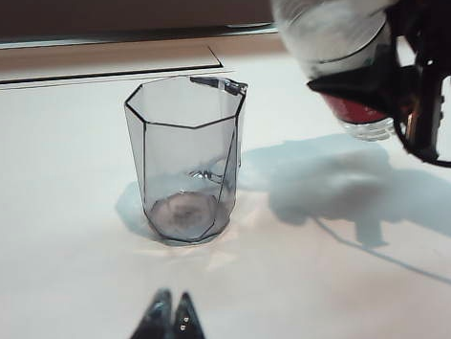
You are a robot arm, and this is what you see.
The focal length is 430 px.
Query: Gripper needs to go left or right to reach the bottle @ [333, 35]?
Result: right
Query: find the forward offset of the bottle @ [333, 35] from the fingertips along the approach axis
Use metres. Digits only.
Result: 0.214
